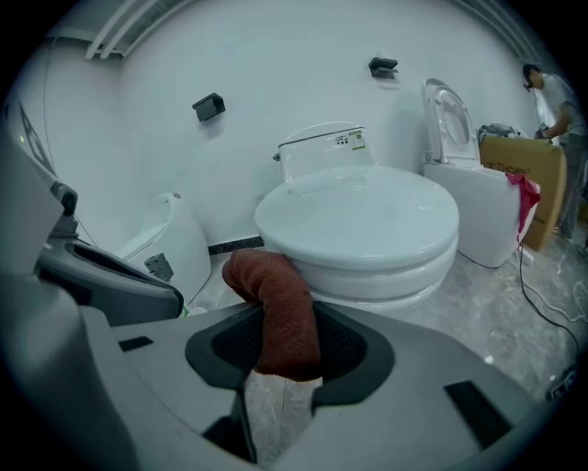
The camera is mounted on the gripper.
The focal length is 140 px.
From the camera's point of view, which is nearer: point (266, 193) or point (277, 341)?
point (277, 341)
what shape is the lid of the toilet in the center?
It's a rounded oval.
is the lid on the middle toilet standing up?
No, the lid on the middle toilet is closed.
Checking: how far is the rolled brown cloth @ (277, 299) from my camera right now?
9.1 centimetres
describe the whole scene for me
A gripper is holding a reddish-brown cloth in front of a white toilet with its lid down. Other white fixtures stand along a white wall on either side, including a toilet with its lid up on the right. A person stands near a cardboard box at the far right, and the floor is grey and marbled.
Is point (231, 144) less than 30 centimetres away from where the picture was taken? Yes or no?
no
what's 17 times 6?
17 times 6 is 102.
